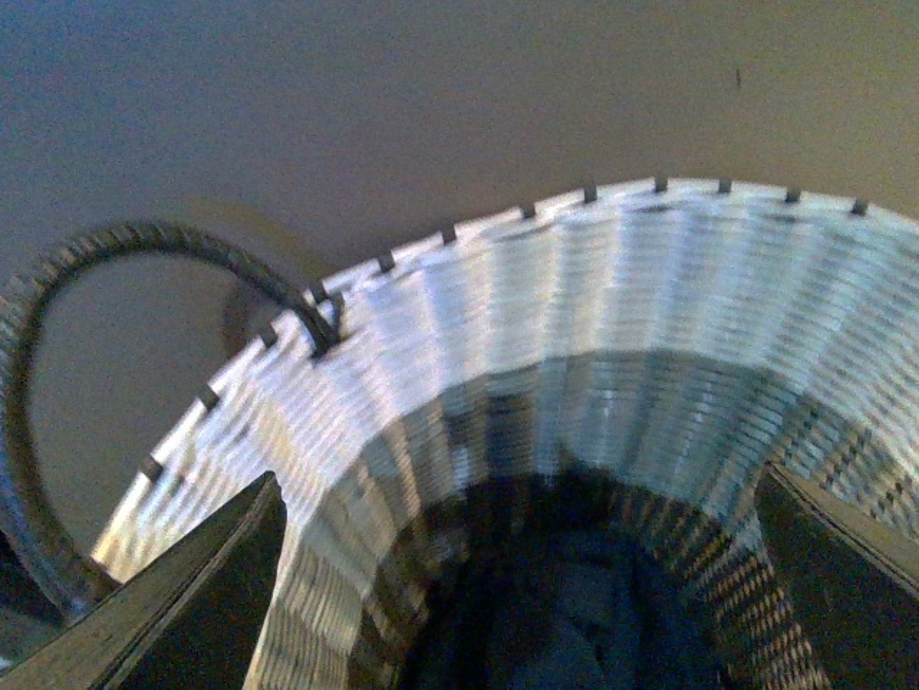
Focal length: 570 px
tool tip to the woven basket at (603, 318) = 263 millimetres.
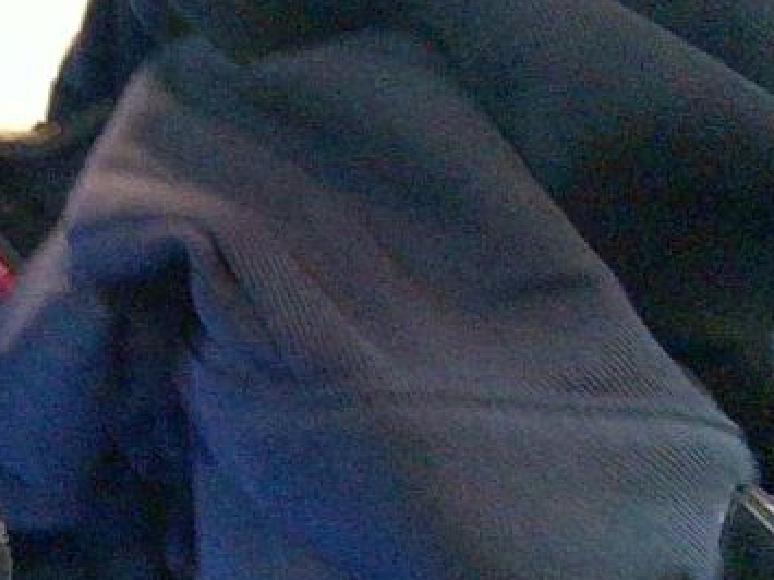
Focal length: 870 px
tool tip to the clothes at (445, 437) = 15 millimetres.
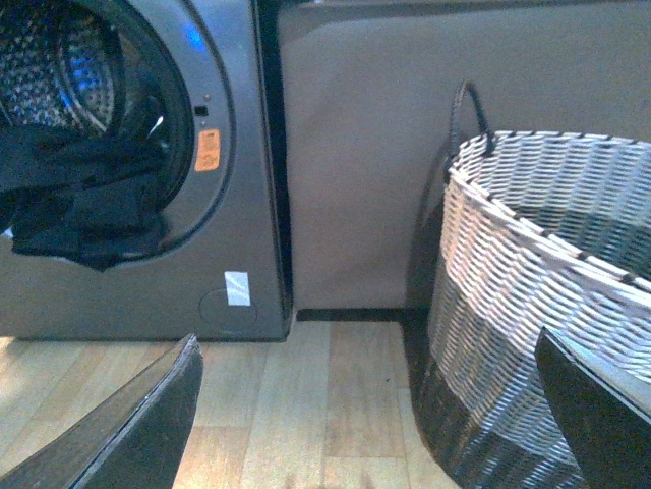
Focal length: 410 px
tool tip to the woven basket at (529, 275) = 310 millimetres.
